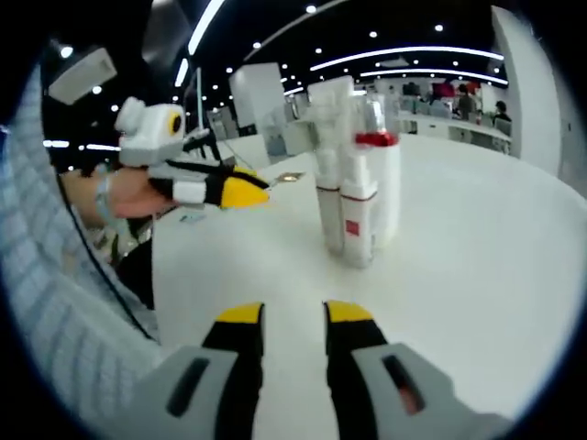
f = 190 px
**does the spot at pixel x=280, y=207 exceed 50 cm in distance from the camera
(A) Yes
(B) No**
B

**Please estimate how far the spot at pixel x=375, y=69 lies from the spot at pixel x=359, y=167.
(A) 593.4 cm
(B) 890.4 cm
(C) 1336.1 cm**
A

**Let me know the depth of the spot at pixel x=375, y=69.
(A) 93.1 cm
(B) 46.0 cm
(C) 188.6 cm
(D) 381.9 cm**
D

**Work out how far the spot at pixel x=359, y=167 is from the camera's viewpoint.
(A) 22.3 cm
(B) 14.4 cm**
B

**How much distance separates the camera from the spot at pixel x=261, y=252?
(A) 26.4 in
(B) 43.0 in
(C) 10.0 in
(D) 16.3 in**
C

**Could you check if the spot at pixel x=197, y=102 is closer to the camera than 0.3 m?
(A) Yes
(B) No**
B

